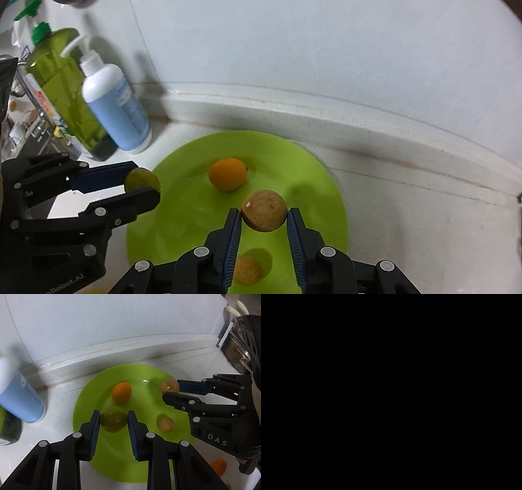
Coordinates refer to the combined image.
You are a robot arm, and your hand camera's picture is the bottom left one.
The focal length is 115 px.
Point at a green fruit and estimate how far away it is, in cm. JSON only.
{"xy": [114, 422], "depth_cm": 10.6}
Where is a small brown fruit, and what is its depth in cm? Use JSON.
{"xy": [166, 425], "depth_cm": 16.0}
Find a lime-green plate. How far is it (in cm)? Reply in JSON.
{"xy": [139, 466], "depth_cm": 13.5}
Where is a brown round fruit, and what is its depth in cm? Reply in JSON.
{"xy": [169, 385], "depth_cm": 14.3}
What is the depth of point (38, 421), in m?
0.175
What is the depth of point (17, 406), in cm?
11.9
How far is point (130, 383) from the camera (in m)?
0.224
